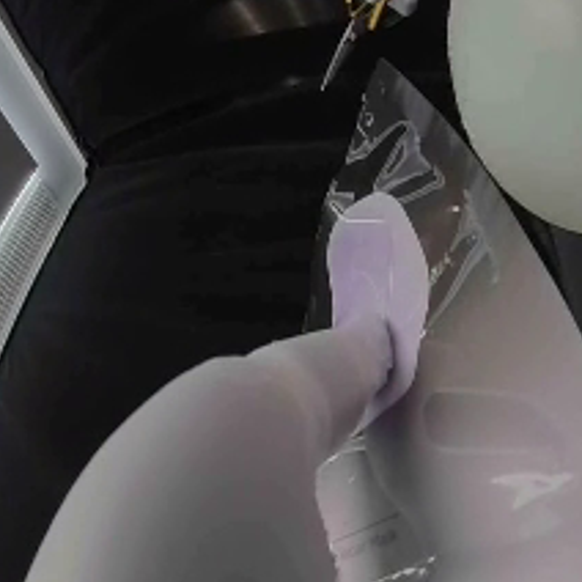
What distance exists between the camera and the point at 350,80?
3.916ft

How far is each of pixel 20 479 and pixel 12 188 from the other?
902mm

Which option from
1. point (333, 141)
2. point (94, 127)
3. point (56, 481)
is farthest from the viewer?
point (94, 127)

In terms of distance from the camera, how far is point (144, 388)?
2.690 ft

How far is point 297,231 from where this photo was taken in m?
0.929

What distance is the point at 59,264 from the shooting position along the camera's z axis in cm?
125.1

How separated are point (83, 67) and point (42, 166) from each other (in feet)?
1.153

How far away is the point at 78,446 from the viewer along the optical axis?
2.604 ft

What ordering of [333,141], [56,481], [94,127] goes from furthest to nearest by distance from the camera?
[94,127], [333,141], [56,481]

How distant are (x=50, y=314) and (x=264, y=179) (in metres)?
0.785

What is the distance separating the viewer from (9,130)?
1184 mm

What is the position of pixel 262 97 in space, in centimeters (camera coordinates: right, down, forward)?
(-9.3, -55.1, 129.5)

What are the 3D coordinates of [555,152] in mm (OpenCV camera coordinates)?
(127, -63, 160)

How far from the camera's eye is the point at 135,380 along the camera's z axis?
0.841 meters

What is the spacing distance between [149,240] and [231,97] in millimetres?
542

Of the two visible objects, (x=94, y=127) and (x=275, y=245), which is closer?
(x=275, y=245)

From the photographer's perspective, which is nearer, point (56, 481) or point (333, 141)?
point (56, 481)

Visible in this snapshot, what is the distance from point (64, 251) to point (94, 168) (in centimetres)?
41.5

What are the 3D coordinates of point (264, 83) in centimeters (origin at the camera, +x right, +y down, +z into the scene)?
(-8.4, -59.4, 129.8)

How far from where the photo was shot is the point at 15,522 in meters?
0.729

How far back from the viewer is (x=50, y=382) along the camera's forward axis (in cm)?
94.5

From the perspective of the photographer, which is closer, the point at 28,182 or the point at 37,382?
the point at 37,382

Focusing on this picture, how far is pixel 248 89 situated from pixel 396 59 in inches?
20.19
